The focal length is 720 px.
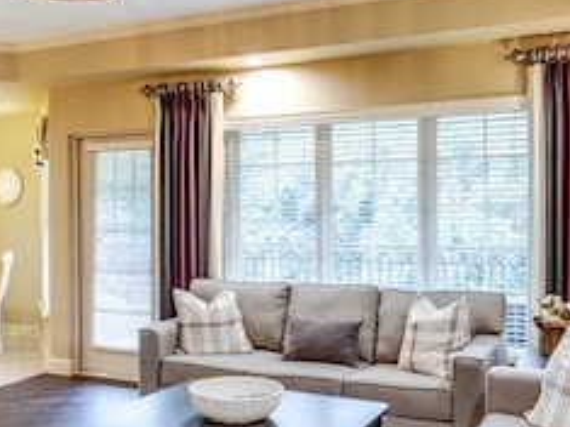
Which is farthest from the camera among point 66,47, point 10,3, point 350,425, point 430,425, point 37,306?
point 37,306

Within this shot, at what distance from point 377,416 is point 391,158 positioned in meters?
2.25

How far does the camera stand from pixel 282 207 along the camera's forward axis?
215 inches

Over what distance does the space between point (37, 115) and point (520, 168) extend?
5747 millimetres

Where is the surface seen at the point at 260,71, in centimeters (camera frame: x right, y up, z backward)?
(-20, 107, -542)

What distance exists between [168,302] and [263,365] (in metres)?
1.47

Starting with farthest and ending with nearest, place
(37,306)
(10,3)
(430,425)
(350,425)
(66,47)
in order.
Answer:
(37,306) > (66,47) > (10,3) > (430,425) > (350,425)

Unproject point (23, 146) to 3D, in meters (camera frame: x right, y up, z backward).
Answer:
(-3.17, 0.80, -8.42)

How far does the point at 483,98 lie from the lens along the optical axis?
15.6 ft

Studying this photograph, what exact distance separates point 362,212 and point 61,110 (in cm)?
278

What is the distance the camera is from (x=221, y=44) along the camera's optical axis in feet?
16.7

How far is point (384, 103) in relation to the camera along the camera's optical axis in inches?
198

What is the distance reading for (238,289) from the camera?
5.05 metres

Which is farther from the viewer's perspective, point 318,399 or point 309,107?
point 309,107

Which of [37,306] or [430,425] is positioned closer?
[430,425]

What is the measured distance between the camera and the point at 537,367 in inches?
148

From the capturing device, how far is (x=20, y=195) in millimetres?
8428

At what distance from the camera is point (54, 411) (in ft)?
16.4

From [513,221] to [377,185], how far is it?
0.93m

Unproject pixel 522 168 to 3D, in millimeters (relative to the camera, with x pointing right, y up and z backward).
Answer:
(1496, 287, -4757)

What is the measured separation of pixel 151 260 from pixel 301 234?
4.44 feet

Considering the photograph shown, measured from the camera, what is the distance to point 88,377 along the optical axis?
6063 millimetres

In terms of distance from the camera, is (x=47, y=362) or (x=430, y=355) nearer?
(x=430, y=355)
